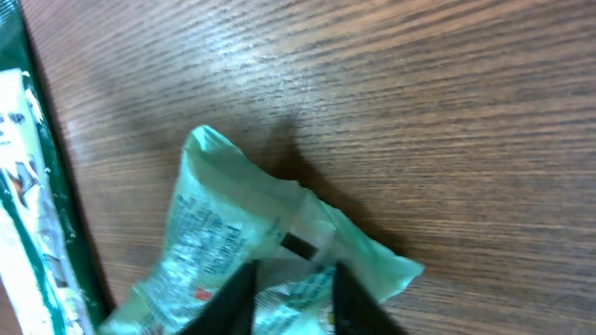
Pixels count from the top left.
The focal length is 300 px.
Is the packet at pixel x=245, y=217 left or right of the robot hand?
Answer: I'd say left.
